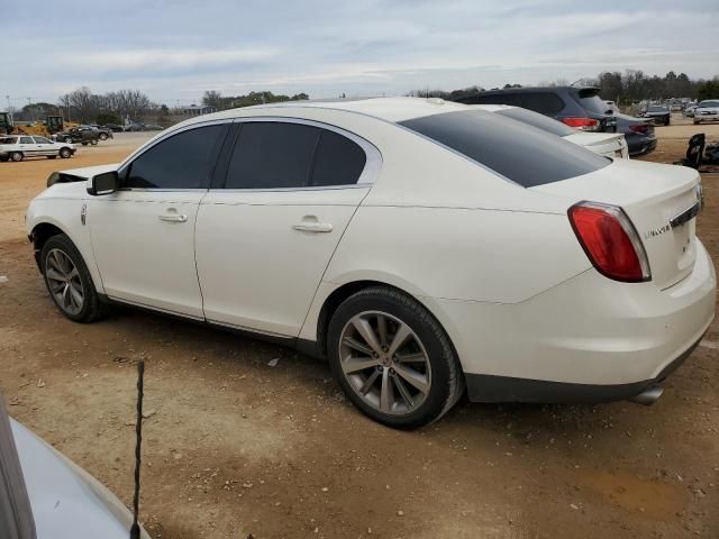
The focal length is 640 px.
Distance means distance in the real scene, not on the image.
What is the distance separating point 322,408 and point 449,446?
0.77 m

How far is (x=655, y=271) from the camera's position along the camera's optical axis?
8.68 ft

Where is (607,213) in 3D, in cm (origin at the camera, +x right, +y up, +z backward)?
(100, 22, -257)

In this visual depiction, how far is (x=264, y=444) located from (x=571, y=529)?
1487 millimetres

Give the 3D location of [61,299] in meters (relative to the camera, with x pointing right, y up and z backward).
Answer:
(-2.37, -0.24, -5.06)

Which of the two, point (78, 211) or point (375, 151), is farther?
point (78, 211)

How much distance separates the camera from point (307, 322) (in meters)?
3.44

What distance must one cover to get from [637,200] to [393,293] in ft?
3.75

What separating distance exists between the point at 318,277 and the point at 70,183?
8.76 ft

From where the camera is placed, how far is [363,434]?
3236 mm

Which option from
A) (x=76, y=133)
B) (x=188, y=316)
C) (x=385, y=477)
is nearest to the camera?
(x=385, y=477)

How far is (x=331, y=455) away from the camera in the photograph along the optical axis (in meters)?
3.07

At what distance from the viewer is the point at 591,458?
9.82 ft

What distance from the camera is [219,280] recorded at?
3.74 m

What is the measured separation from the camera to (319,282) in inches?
129

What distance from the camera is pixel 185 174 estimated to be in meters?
4.03

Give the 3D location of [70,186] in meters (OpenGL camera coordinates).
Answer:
(-2.20, 0.63, -4.83)

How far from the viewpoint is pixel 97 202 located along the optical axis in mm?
4469

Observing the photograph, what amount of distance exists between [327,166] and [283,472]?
156cm

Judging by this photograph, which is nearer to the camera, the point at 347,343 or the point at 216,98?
the point at 347,343

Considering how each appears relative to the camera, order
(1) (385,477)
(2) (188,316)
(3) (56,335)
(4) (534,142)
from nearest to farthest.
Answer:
(1) (385,477) < (4) (534,142) < (2) (188,316) < (3) (56,335)

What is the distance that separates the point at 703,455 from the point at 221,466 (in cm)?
227

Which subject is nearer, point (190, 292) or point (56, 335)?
point (190, 292)
